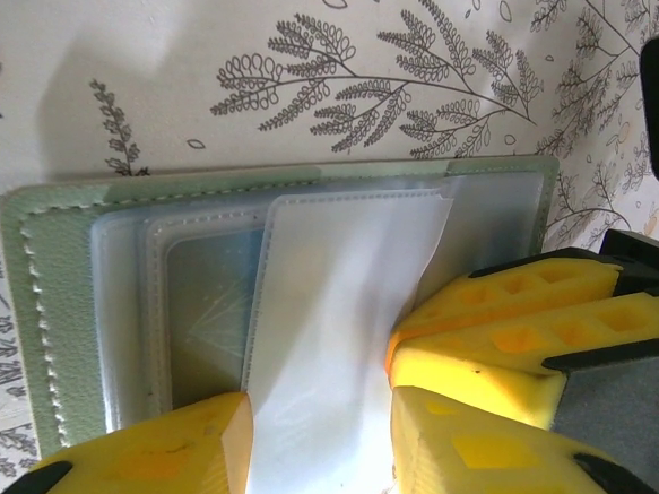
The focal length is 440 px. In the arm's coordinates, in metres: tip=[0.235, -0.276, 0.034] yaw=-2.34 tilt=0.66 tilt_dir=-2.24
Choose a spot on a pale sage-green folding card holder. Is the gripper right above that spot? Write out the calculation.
Pale sage-green folding card holder: at (58, 317)
Spot straight below the gripper: (277, 370)
Offset right in the picture ~ -0.041 m
Offset up in the picture ~ 0.029 m
Picture right, in the arm's axes = (cos(yaw), sin(yaw)) = (cos(-2.34), sin(-2.34)) = (-0.696, -0.718)
Picture up, in the arm's axes = (-sin(yaw), cos(yaw)) = (0.718, -0.696)
Move = offset right * picture right + offset up * picture up = -0.041 * (-0.696, -0.718) + 0.029 * (0.718, -0.696) = (0.049, 0.009) m
Target = tip + move = (0.235, -0.276) + (0.049, 0.009) = (0.284, -0.267) m
Distance to move = sqrt(0.049**2 + 0.009**2) = 0.050 m
Lined up (within 0.02 m)? 0.050 >= 0.02, so no
